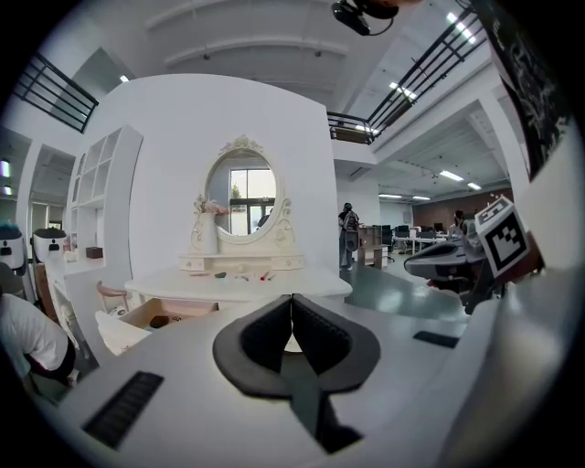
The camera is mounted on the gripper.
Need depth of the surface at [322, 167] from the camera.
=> 35.9 in
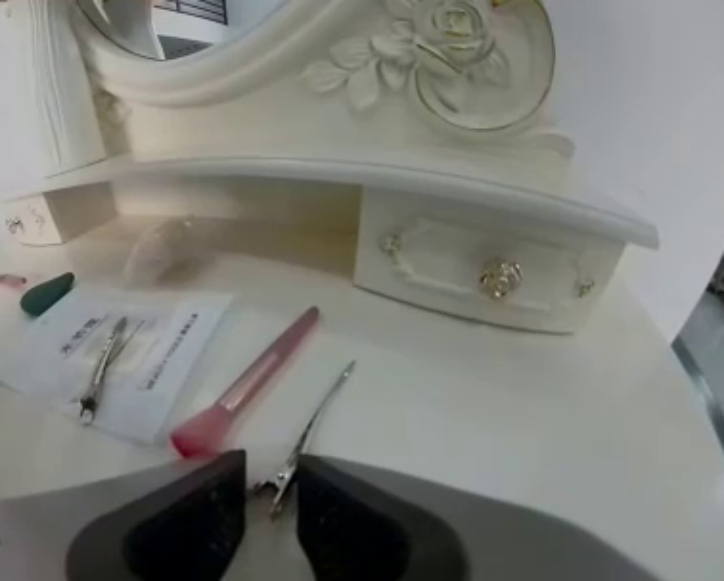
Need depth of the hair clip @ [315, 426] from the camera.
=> 4.8 in
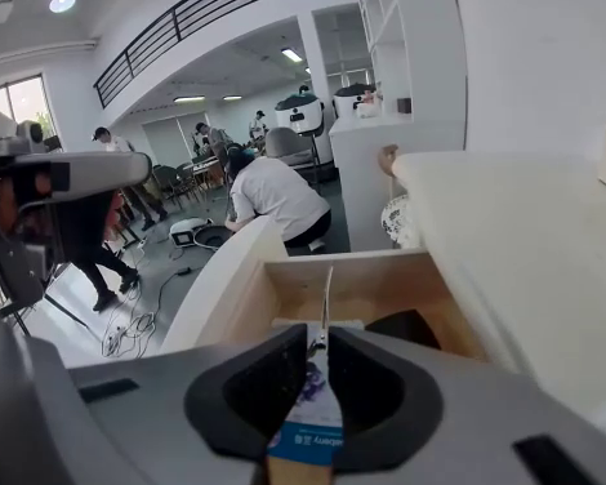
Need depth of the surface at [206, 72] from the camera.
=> 114.0 in
